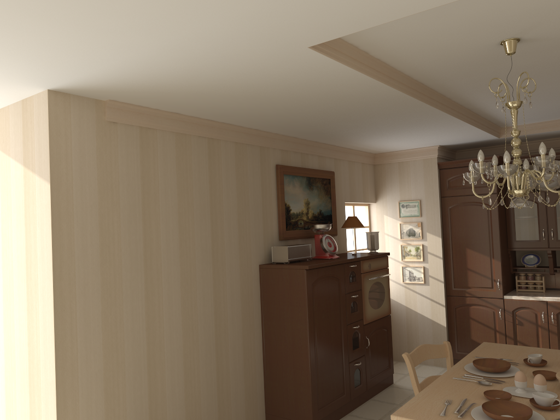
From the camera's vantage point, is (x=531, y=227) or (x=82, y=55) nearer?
(x=82, y=55)

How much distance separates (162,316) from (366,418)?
204cm

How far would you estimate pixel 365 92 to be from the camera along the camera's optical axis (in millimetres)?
3112

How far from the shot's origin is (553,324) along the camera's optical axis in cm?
483

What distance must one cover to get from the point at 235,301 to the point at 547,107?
3.16 m

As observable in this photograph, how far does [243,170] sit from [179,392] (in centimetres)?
178

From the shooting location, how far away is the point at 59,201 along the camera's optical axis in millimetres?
2769

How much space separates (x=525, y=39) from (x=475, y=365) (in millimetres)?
1828

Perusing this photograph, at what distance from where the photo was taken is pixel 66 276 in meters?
2.78

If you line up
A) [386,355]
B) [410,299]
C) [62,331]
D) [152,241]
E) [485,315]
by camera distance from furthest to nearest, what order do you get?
[410,299] > [485,315] > [386,355] > [152,241] > [62,331]

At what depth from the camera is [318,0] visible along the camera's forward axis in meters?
1.81

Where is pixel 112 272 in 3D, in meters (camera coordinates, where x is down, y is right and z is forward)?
(0.39, -1.04, 3.02)

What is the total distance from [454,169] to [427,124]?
137 centimetres

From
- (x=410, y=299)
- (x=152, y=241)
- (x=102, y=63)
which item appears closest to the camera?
(x=102, y=63)

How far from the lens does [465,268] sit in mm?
5347

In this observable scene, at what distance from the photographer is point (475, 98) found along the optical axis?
12.5 feet

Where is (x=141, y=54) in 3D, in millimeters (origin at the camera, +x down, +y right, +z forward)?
(-729, -652, 2279)

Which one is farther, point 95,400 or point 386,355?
point 386,355

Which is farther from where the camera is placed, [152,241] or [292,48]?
[152,241]

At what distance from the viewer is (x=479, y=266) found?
207 inches

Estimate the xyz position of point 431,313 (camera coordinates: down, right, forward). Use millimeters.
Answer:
(1185, 1728, 5543)

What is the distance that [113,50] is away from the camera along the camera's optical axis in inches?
86.8

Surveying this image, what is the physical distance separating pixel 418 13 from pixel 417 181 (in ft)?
11.9
